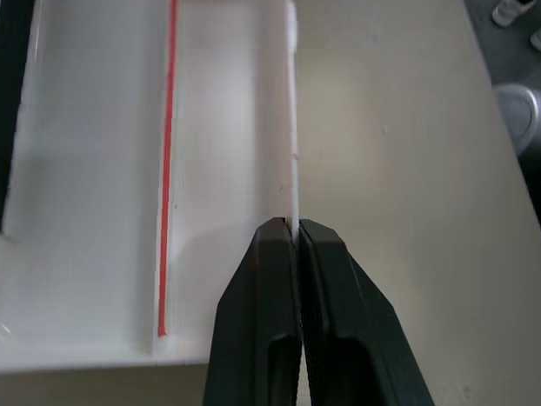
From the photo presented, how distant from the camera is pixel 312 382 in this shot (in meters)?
0.070

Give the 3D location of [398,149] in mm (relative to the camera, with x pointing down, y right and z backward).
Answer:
(-22, 53, -141)

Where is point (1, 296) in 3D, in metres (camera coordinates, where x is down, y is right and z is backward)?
(0.031, -0.090, -0.113)

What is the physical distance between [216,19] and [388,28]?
8.3 cm

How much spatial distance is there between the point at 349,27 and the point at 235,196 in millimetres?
99

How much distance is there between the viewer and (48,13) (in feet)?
0.445

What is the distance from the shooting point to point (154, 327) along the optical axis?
0.108 meters

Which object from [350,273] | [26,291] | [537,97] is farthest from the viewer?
[537,97]

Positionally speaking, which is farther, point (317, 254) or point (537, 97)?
point (537, 97)

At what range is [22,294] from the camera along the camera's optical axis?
0.113 meters

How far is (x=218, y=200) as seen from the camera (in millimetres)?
124

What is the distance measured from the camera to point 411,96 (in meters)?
0.152

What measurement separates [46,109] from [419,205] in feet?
0.484

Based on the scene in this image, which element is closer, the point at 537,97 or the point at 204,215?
the point at 204,215

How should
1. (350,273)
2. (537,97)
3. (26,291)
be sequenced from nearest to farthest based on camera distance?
(350,273), (26,291), (537,97)

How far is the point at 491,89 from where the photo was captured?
15.9cm

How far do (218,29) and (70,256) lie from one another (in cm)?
10.8

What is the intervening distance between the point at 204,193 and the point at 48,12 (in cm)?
10.0

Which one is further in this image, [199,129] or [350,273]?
[199,129]

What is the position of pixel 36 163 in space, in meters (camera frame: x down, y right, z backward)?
(-0.015, -0.085, -0.123)

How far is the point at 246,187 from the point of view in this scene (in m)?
0.127

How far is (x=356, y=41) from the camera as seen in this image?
156 mm
